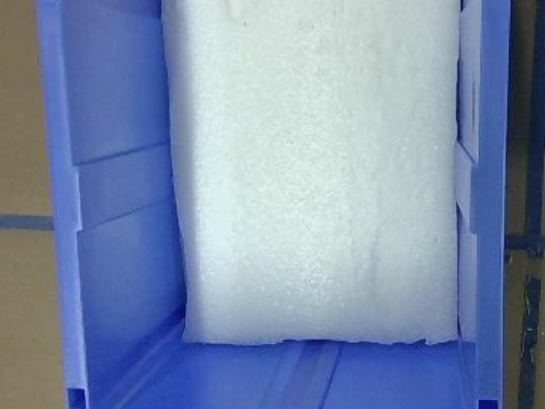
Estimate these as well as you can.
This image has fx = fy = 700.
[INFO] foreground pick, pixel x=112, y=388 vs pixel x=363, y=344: pixel x=112, y=388
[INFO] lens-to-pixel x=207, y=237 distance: 16.9 in
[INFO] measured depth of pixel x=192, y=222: 16.9 in
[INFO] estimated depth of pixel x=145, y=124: 15.8 in
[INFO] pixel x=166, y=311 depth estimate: 16.9 in
